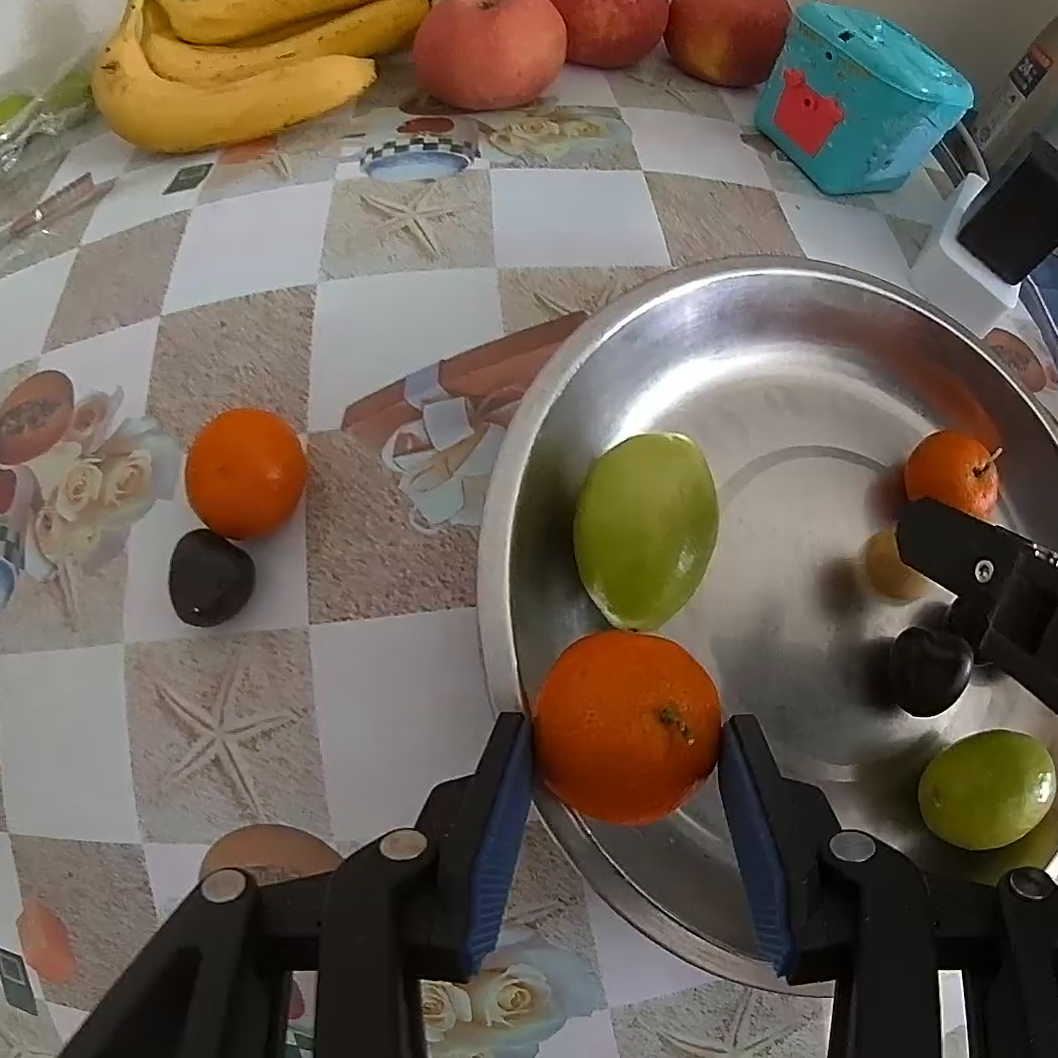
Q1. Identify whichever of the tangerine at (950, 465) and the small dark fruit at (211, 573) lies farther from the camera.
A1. The tangerine

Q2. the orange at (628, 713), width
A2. 1.4 inches

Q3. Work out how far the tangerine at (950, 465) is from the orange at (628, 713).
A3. 5.8 inches

